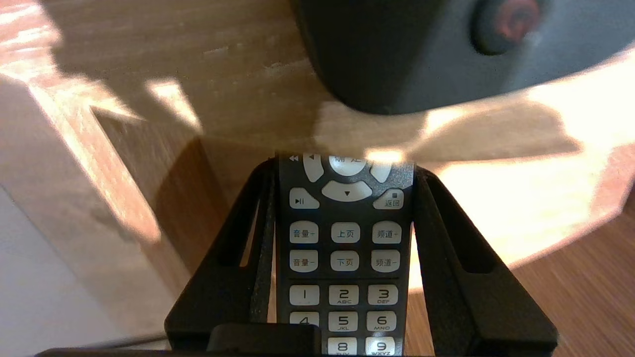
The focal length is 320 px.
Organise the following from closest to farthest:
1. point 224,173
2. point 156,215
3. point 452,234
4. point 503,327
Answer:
point 503,327 < point 452,234 < point 156,215 < point 224,173

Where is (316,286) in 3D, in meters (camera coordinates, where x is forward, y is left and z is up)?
(0.095, 0.001, -0.032)

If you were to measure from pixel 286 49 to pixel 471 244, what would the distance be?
0.057 meters

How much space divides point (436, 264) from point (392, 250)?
0.021 meters

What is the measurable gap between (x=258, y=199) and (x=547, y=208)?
19.5cm

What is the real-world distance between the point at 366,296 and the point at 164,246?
8.2cm

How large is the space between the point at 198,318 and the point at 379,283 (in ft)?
0.185

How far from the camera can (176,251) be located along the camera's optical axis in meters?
0.131

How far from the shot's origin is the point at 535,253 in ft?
0.719

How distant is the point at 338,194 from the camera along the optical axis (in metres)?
0.091

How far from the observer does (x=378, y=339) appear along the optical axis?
9.8 centimetres

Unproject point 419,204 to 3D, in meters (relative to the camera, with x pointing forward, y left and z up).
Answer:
(0.088, -0.028, -0.007)

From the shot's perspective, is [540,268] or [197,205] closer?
[197,205]

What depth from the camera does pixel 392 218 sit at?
0.305ft

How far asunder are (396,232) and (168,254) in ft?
0.298

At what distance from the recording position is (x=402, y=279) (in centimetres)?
9.6

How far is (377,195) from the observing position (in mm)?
92

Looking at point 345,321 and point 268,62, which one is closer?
point 268,62

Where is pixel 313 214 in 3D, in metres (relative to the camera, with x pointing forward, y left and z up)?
(0.092, 0.001, -0.010)

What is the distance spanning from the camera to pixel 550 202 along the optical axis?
196mm

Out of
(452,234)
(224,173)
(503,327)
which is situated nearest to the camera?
(503,327)

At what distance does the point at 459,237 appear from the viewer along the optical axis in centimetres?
7.5

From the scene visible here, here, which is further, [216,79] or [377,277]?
[377,277]
